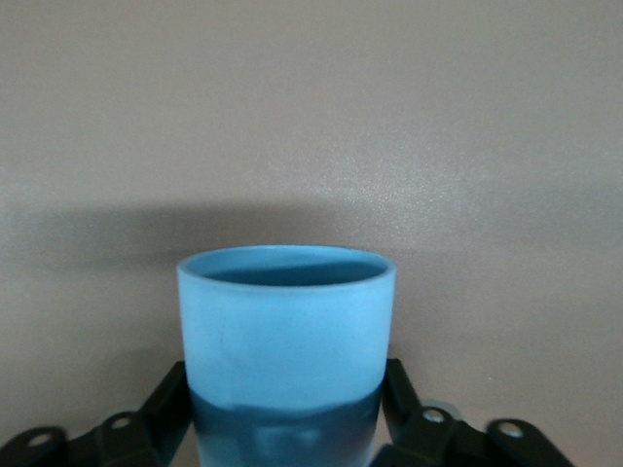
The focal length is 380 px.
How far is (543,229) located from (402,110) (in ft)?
0.288

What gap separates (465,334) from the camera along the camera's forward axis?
17.9 cm

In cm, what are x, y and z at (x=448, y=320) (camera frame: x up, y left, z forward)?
(-4.1, -6.4, 17.9)

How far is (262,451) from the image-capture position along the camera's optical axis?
0.371 feet

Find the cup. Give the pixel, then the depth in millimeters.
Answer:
(285, 340), 106 millimeters

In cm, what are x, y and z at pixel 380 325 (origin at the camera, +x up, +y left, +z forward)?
(-3.0, -2.2, 12.3)

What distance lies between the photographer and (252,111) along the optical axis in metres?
0.172

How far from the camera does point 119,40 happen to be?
0.169 metres

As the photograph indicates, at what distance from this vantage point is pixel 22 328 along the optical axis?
0.173 metres

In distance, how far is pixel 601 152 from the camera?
0.177 metres

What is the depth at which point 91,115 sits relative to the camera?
170 mm

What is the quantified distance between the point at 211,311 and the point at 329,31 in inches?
5.37

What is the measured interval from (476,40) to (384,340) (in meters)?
0.143

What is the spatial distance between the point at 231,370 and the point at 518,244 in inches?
5.65

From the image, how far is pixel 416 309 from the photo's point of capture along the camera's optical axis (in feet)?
0.584
